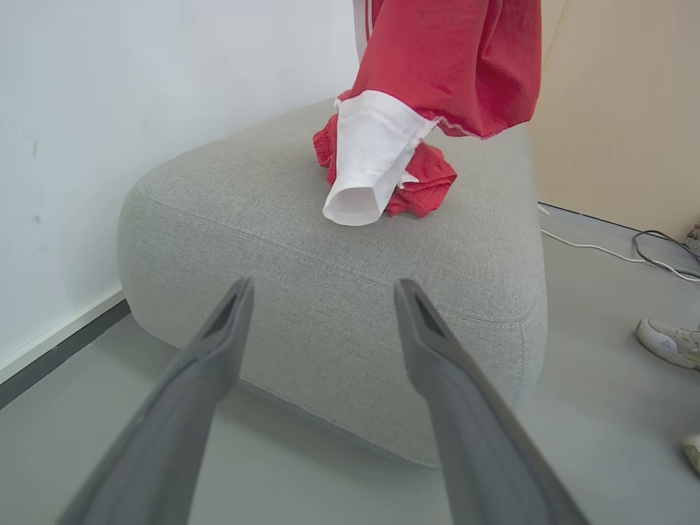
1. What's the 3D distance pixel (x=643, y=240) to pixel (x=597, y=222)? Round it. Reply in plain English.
Roughly 0.15 m in a straight line.
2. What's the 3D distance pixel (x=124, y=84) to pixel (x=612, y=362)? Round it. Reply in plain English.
Roughly 1.05 m in a straight line.
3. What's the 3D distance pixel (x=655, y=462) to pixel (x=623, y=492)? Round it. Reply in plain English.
Roughly 0.11 m in a straight line.
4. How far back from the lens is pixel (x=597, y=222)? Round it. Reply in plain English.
It's about 1.34 m away.
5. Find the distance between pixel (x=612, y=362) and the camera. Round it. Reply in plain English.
Somewhere near 0.77 m.
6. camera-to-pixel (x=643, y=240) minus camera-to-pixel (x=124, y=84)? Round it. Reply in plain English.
0.78 m farther.
